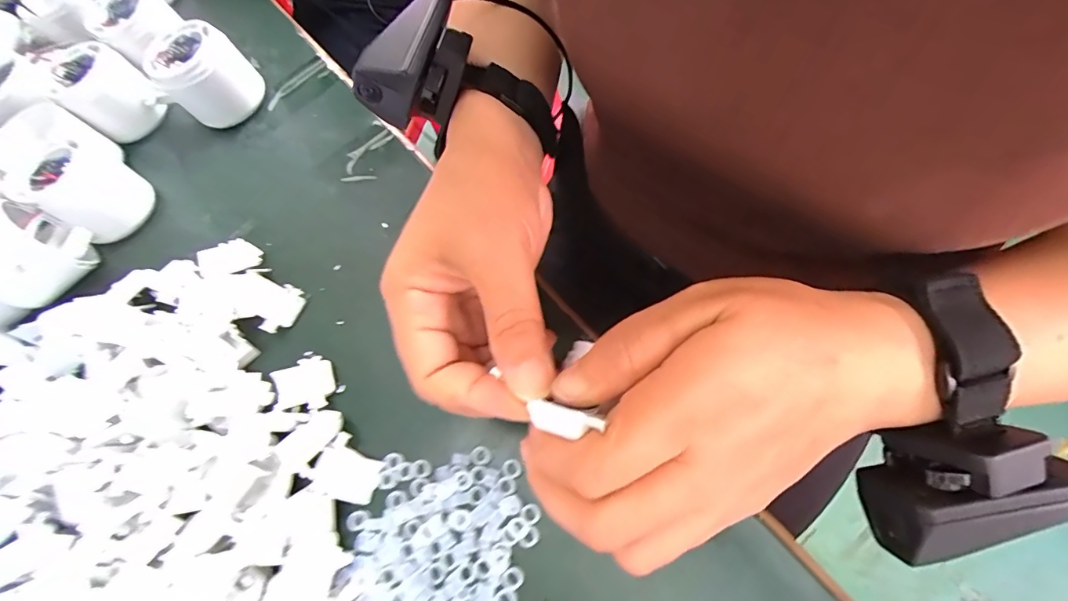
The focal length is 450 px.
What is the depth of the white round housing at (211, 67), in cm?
34.5
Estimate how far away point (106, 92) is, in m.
0.33
